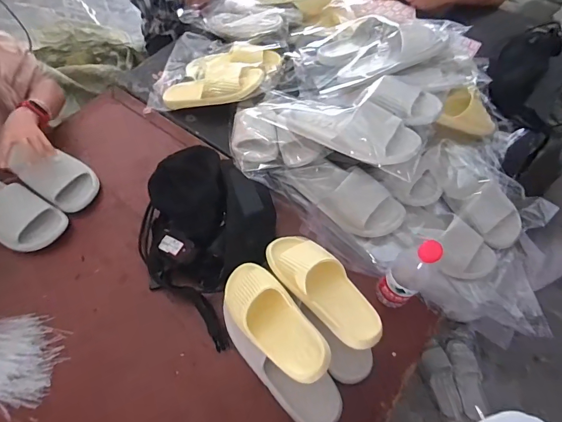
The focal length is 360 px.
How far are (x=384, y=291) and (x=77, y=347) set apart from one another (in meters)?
0.578

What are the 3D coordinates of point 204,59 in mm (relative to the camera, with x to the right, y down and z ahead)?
(-192, -383, 916)

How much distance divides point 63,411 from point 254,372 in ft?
1.088

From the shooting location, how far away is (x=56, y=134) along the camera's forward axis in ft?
3.280

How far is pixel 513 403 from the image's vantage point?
141.6 centimetres

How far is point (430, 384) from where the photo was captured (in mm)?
1363

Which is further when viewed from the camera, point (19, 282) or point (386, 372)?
point (19, 282)

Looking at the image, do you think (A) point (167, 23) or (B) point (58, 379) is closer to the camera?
(B) point (58, 379)

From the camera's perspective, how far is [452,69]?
87.7 centimetres

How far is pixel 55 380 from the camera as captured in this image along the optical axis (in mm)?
641

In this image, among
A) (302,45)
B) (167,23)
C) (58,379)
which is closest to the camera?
(58,379)

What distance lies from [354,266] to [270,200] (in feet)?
0.710

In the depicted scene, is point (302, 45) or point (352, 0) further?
point (352, 0)

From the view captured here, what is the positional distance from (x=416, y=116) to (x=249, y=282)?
1.515 feet

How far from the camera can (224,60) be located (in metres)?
0.918

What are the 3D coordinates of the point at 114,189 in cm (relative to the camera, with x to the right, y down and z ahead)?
(-38.9, -5.0, 84.8)

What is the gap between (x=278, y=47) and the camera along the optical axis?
3.100 feet

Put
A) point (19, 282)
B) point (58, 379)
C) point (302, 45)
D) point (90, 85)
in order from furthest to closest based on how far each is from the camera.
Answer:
point (90, 85) > point (302, 45) > point (19, 282) > point (58, 379)

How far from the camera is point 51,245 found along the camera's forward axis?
0.782 metres

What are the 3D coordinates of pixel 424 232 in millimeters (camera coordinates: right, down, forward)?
(288, 43, 726)

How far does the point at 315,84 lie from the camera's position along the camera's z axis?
0.869 metres

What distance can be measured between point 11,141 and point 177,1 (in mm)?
722

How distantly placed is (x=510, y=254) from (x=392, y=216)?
25.6cm
